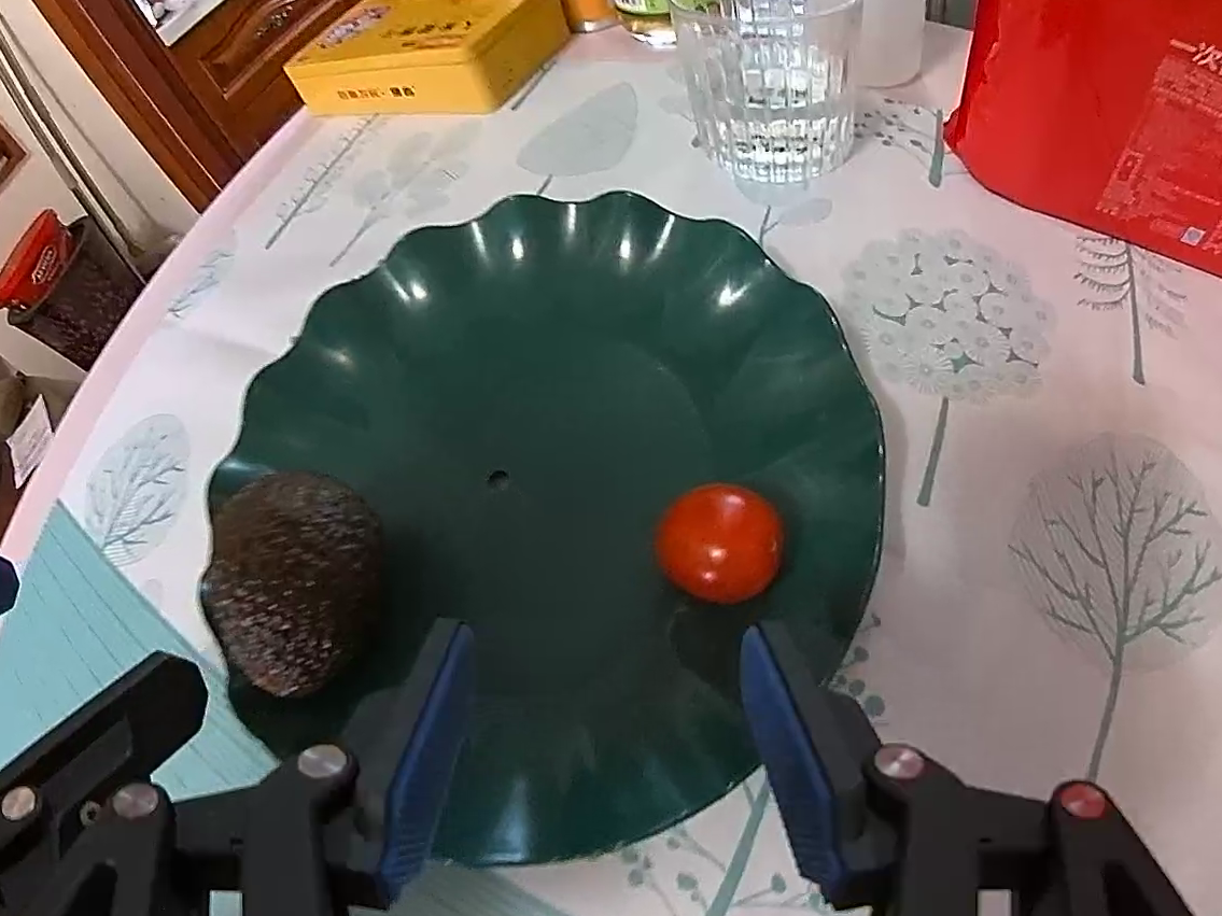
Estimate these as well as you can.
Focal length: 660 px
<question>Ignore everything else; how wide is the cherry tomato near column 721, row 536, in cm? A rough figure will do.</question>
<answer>Approximately 4 centimeters.</answer>
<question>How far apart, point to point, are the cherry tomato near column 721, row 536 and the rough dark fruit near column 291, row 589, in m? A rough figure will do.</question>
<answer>approx 0.12 meters</answer>
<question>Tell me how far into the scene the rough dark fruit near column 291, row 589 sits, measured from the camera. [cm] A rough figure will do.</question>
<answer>About 17 centimeters.</answer>
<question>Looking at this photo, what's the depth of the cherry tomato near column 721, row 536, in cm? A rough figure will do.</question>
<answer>I'd estimate 17 centimeters.</answer>
